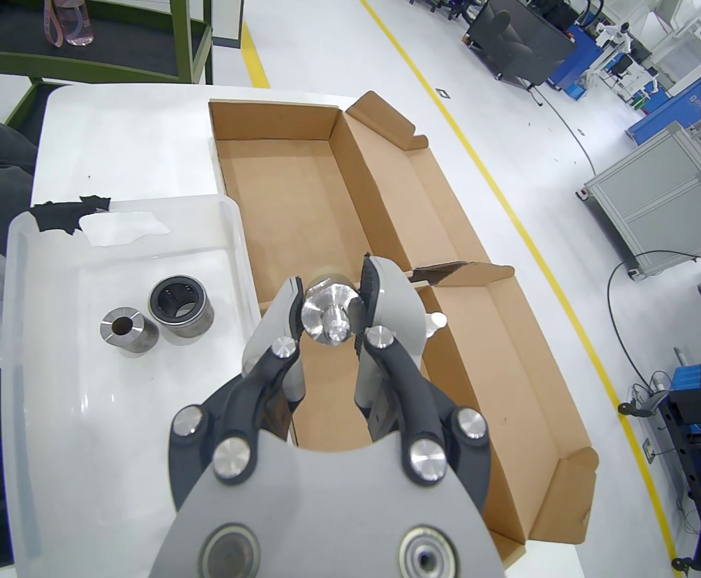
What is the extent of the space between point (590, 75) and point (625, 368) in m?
4.882

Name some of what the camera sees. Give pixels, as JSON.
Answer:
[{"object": "shiny stepped metal fitting", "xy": [326, 315]}]

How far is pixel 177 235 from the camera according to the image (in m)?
0.305

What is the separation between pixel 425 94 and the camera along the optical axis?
202.3 centimetres

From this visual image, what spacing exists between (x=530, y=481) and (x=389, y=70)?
2.536 m

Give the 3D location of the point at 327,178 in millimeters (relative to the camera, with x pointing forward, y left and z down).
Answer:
(461, 28, -177)

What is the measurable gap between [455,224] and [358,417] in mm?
415

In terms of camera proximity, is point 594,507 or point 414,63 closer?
point 594,507

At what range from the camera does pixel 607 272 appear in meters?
1.957

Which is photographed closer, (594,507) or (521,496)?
(521,496)

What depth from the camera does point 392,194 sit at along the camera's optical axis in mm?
424

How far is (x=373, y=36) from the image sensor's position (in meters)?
2.170

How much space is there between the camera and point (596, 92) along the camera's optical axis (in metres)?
4.772

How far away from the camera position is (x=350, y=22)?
7.065 feet

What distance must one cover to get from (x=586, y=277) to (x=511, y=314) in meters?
1.965

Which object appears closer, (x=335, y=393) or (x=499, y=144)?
(x=335, y=393)

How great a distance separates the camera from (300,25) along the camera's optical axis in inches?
73.12

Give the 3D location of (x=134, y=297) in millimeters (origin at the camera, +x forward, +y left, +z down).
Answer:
(302, 247, 23)
